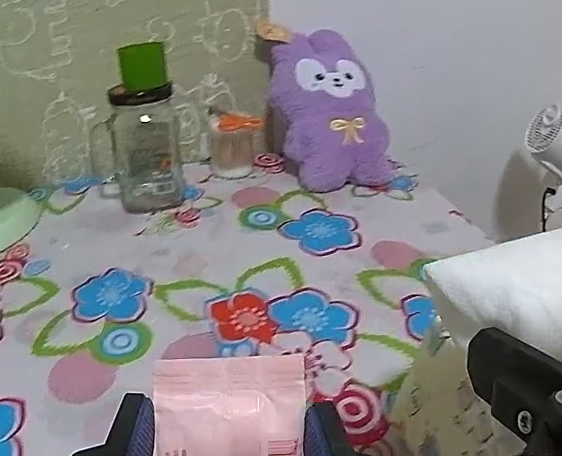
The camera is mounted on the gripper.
How much depth separates the point at (331,115) from the point at (379,92)? Answer in centimetres. Leave out the unit. 14.3
is the point at (195,401) behind the point at (438,98) depth-wise
Reply YES or NO. NO.
Does the camera see the point at (122,453) from a shorter distance than the point at (551,47)? Reply YES or NO. YES.
Estimate the true distance between the point at (549,89) and the point at (438,98). Answer in centimetres. Leave out the unit. 26.1
What's the distance to the point at (549,89) from the camera position? Answer in centimetres. Leave out the unit. 81.6
